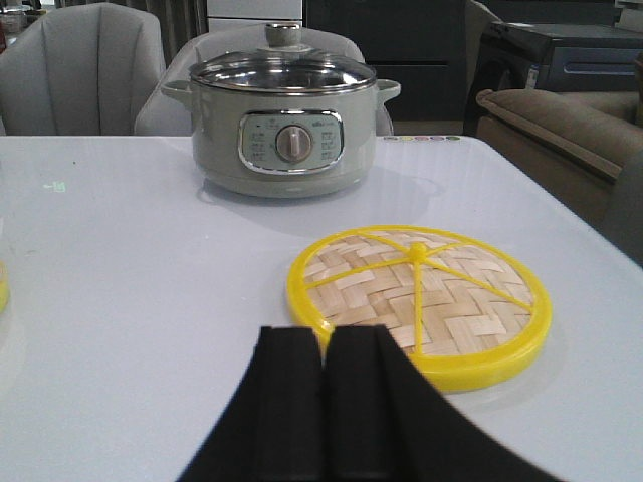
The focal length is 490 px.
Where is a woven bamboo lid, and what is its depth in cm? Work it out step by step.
Pixel: (467, 311)
Endpoints: (299, 255), (541, 345)
Apparent span = √((541 - 299)² + (345 - 255)²) = 258 px
True span ≈ 21.4 cm
Depth = focal length · true span / apparent span = 490 · 21.4 / 258 = 40.6 cm
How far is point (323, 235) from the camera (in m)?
0.54
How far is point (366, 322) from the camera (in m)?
0.37
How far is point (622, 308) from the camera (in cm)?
43.6
